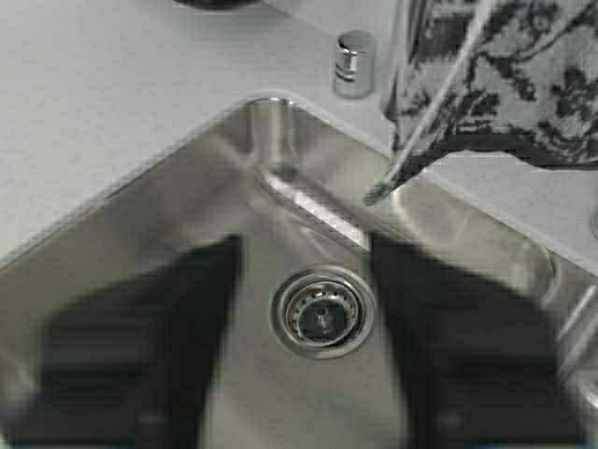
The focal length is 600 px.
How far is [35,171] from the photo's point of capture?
0.510 metres

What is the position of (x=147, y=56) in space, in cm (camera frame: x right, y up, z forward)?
(-18.3, 15.8, 61.3)

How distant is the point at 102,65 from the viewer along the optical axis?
23.78 inches

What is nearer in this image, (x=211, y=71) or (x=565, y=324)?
(x=565, y=324)

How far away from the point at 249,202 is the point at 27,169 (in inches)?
8.28

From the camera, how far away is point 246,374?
542mm

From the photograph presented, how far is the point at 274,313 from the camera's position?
22.74 inches

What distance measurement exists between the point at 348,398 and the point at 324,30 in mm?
349

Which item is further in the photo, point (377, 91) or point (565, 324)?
point (377, 91)

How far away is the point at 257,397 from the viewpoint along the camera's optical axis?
20.85 inches

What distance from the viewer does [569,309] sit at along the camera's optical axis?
430 millimetres

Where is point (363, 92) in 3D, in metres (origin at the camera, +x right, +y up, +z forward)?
(0.035, 0.113, 0.570)

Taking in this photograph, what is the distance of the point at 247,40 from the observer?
0.630m

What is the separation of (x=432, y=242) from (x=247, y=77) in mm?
255

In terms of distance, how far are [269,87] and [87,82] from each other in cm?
17.9

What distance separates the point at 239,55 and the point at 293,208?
0.167 m

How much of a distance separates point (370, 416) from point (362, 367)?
0.045 meters

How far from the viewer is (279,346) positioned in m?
0.559

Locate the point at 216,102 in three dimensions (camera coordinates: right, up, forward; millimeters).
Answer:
(-105, 103, 571)

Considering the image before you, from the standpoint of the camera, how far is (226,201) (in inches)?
24.54
